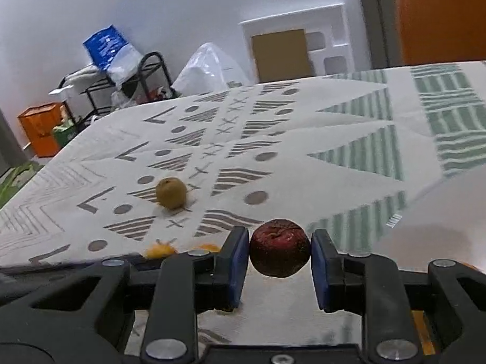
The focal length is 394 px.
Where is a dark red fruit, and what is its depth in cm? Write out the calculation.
Location: (278, 248)
Endpoints: (279, 219), (279, 278)
Size in pixels = 278 - 219 = 59 px
True size ~ 1.9 cm
Distance from the camera = focal length * true size / size in pixels = 394 * 1.9 / 59 = 12.7 cm
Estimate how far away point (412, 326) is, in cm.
6.3
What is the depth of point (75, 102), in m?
1.980
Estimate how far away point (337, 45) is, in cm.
161.3
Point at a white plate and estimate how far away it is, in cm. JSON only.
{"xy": [482, 194], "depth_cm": 19.7}
